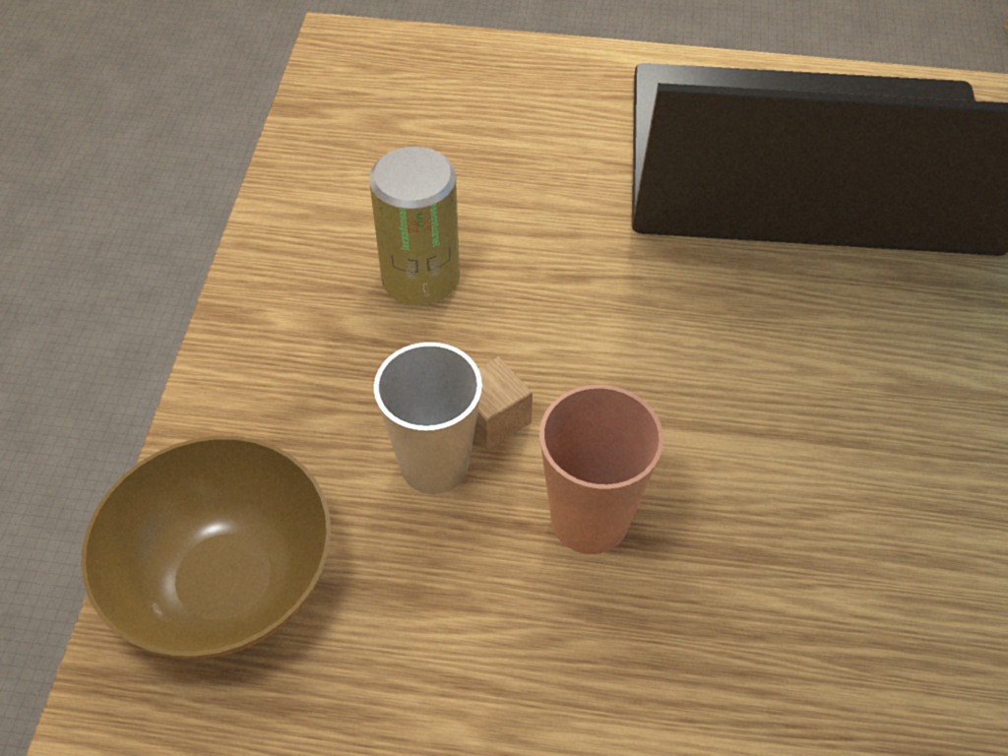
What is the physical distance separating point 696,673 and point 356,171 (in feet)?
1.78

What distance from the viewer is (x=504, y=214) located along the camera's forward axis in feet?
3.31

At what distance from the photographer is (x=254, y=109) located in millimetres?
2038

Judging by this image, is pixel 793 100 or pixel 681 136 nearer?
pixel 793 100

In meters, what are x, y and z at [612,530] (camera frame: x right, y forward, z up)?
(0.074, 0.778, -0.104)

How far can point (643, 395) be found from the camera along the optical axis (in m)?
0.89

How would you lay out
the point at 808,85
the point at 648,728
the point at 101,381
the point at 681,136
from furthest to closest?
the point at 101,381, the point at 808,85, the point at 681,136, the point at 648,728

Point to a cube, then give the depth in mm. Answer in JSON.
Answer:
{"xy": [501, 404], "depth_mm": 836}

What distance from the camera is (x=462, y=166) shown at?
3.419 feet

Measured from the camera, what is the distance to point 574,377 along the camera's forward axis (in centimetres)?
90.3

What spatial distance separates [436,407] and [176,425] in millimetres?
205

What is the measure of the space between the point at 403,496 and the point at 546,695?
0.18 m

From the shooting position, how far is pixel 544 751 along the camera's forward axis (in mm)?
729

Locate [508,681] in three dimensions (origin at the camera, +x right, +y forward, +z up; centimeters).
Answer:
(0.3, 75.6, -20.2)

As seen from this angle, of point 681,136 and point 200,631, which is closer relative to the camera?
point 200,631

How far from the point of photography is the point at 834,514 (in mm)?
832

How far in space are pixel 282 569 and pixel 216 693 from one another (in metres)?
0.09

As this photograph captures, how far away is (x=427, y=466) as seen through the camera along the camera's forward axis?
0.80 m

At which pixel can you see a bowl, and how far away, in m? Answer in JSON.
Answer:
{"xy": [206, 546], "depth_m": 0.809}
